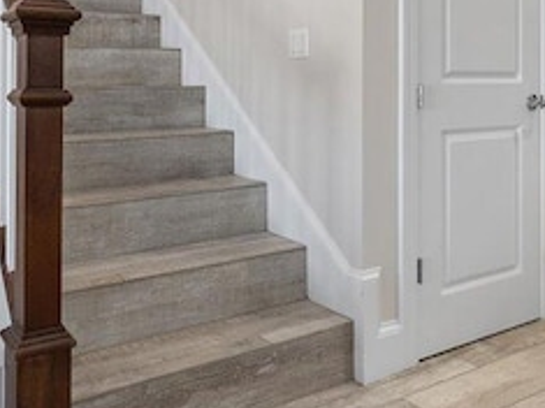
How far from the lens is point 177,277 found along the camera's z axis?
2118 mm

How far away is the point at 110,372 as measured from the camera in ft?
6.06

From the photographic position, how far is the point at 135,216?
2278mm

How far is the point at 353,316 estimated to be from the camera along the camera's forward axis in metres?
2.26

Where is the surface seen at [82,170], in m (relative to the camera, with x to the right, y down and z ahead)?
(-0.74, -0.13, 2.40)

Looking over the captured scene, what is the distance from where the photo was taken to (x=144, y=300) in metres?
2.06

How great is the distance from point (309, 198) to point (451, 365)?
75 cm

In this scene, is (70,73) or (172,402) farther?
(70,73)

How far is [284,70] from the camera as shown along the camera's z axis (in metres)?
2.42

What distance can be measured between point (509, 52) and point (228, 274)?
1.40 meters

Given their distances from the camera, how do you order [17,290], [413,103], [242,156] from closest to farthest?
[17,290] → [413,103] → [242,156]

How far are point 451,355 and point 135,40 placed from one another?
1.98m

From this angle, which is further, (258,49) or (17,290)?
(258,49)

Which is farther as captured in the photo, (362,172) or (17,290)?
(362,172)

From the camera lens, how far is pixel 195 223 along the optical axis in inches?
95.5

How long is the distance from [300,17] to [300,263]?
0.90 metres

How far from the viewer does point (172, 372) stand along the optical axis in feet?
6.13

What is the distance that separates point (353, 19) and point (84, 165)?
1.14 meters

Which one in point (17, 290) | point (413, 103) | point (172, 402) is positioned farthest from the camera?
point (413, 103)

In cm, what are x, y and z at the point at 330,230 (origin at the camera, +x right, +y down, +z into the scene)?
(19, 8, 232)

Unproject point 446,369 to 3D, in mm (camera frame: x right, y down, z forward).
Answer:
(580, 544, 2417)

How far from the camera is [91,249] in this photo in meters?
2.20

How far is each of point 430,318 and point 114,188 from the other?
1.25 metres
